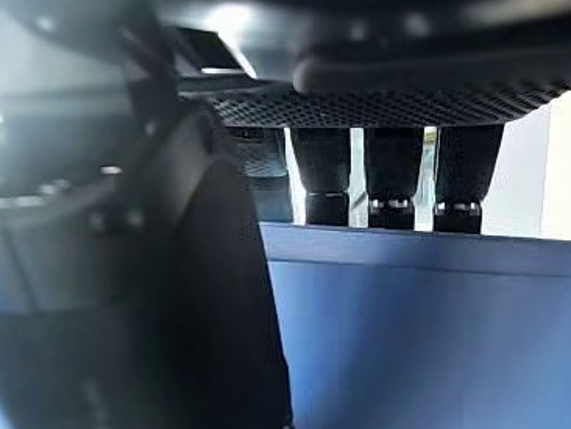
How much farther from the camera is the point at (411, 397) than the point at (56, 397), in cm? Approximately 4.0 cm.
Give me the range from the camera to the point at (503, 99). Report lengths in cm. 7.3 cm or so.
The point at (202, 80) and the point at (280, 278): which of them is farther from the lens? The point at (280, 278) sits farther back.
What depth does the camera see the point at (326, 356) at, in cm? Roughly 10.0 cm.
